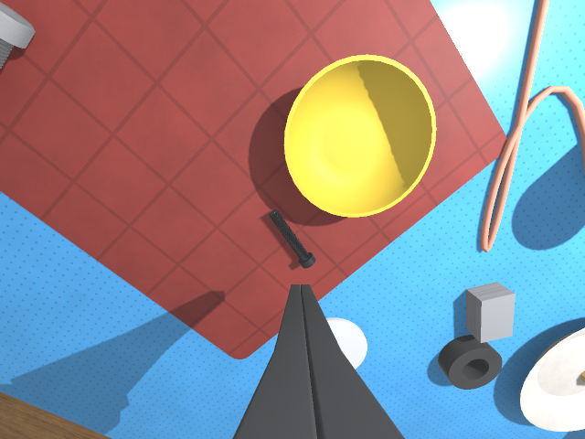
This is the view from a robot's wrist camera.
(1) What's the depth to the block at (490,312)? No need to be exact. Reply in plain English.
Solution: Depth: 25cm.
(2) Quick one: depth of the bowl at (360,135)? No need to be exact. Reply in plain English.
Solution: That's 20cm.
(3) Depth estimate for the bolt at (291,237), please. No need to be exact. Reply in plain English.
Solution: It's 22cm away.
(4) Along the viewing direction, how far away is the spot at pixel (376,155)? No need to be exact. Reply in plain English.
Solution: I'd say 21cm.
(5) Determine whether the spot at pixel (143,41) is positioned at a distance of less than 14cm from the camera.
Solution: No
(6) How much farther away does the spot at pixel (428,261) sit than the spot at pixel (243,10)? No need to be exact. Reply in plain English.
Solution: It's 7cm farther away.
